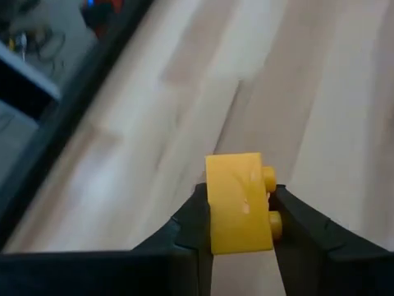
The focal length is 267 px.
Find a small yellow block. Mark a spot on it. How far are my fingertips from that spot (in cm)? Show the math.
Where the fingertips would meet: pixel (244, 197), depth ≈ 11.0 cm
Small yellow block: pixel (237, 204), depth ≈ 8.9 cm
Forward = object depth - fingertip depth = 8.9 - 11.0 = -2.1 cm
Right of the fingertips ≈ -0.4 cm
Down from the fingertips ≈ -0.1 cm
Straight-line distance = √(forward² + right² + down²) = √((-2.1)² + (-0.4)² + (-0.1)²) = 2.1 cm
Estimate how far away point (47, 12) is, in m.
2.089
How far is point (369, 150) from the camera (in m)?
0.155
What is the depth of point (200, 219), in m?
0.074
